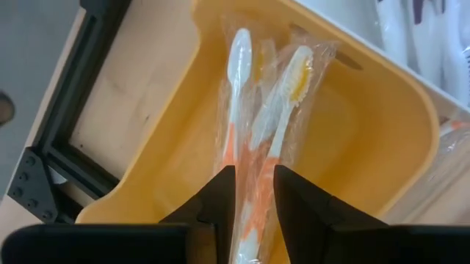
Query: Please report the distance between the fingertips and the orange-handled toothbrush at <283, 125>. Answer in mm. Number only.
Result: 38
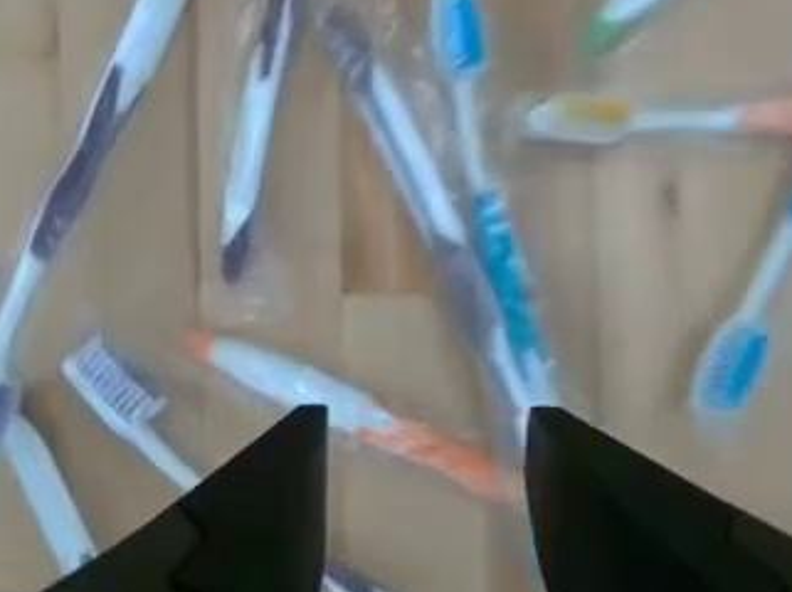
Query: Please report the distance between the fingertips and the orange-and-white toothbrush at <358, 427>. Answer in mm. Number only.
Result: 137
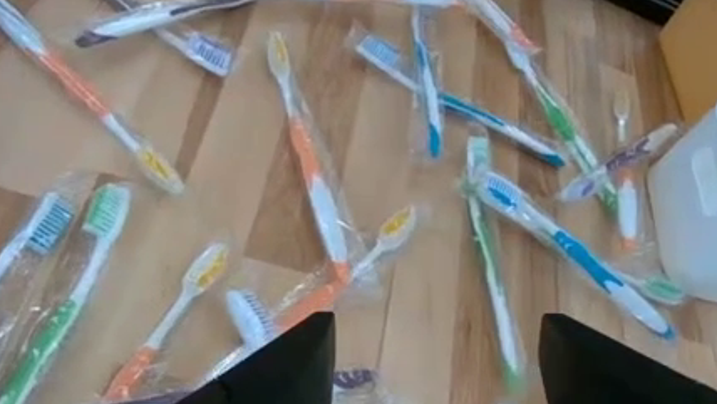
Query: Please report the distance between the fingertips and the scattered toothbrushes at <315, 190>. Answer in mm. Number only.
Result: 232
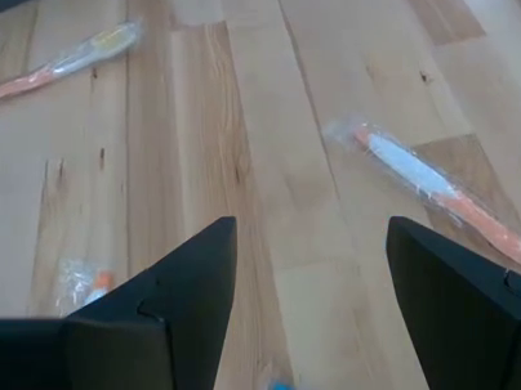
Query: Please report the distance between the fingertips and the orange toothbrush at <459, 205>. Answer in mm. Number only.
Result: 142
